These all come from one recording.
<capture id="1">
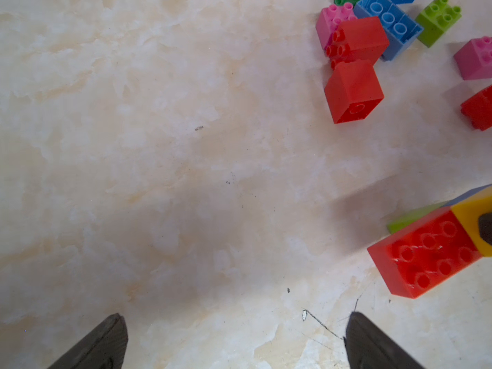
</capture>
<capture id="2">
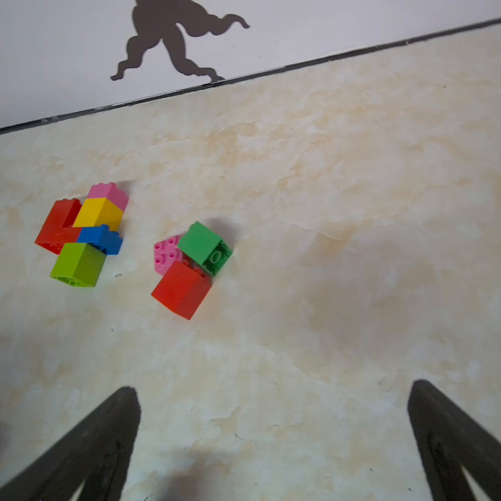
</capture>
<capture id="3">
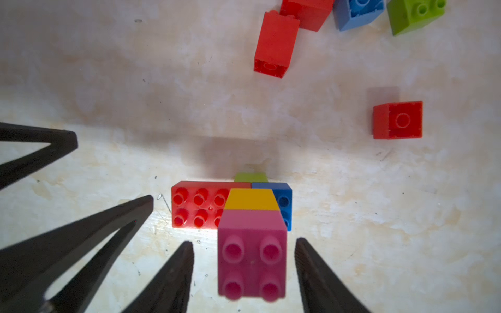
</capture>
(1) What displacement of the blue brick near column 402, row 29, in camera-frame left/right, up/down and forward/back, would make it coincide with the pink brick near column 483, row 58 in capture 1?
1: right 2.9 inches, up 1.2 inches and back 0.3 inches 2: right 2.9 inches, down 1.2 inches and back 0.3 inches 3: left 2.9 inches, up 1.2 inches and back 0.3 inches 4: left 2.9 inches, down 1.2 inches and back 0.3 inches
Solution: 2: right 2.9 inches, down 1.2 inches and back 0.3 inches
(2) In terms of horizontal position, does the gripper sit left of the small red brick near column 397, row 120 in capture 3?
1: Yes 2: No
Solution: 1: Yes
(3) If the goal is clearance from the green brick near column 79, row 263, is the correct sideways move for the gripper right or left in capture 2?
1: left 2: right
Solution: 2: right
